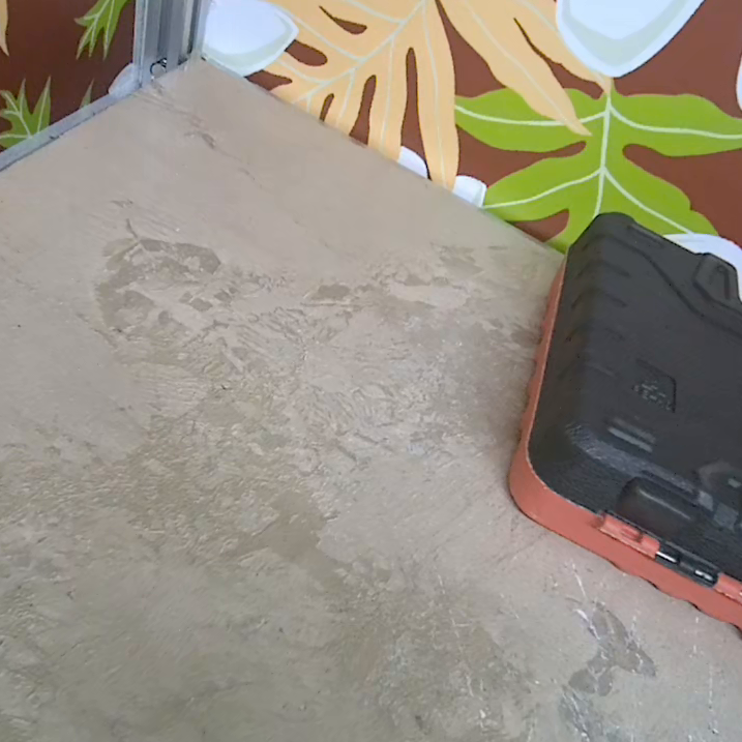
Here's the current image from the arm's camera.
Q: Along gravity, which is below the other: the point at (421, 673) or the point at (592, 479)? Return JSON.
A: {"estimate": "point at (421, 673)"}
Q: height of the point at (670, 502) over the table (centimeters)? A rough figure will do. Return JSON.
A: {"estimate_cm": 5}
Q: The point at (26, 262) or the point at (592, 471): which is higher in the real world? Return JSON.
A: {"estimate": "point at (592, 471)"}
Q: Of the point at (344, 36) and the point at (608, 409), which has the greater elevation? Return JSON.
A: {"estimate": "point at (608, 409)"}
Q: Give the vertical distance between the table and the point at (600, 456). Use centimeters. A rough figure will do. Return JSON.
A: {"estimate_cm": 5}
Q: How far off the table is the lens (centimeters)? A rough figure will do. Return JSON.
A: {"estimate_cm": 23}
